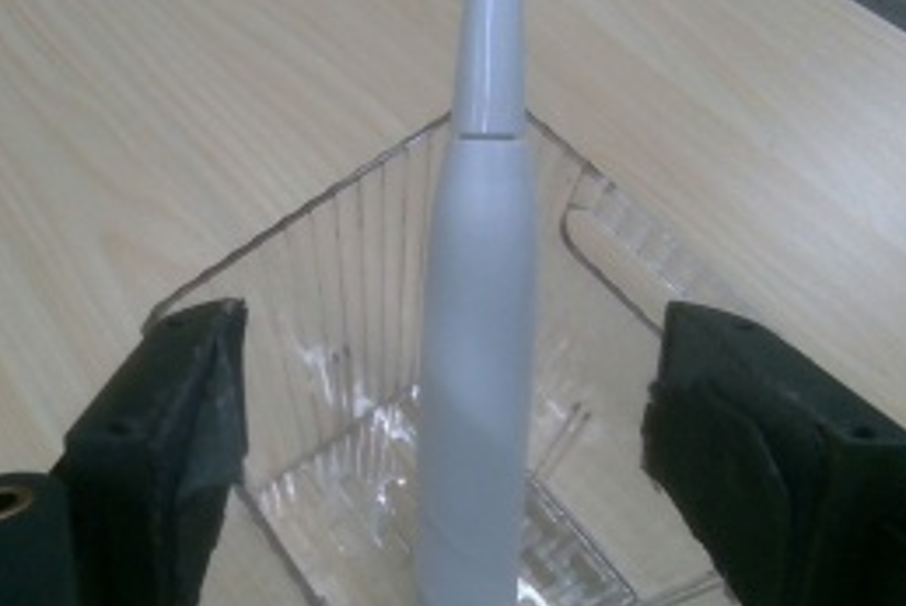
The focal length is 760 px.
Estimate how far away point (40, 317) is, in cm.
26.4
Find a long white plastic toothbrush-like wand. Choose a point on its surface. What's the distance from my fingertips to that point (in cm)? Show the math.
Where the fingertips would meet: at (440, 345), depth ≈ 11.2 cm
Long white plastic toothbrush-like wand: at (480, 243), depth ≈ 15.2 cm
Ahead = object depth − fingertip depth = 15.2 − 11.2 = 4.0 cm
Right of the fingertips ≈ 1.1 cm
Down from the fingertips ≈ -1.8 cm
Distance = √(ahead² + right² + down²) = √(4.0² + 1.1² + (-1.8)²) = 4.5 cm
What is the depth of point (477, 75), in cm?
14.7
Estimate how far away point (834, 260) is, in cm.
28.8
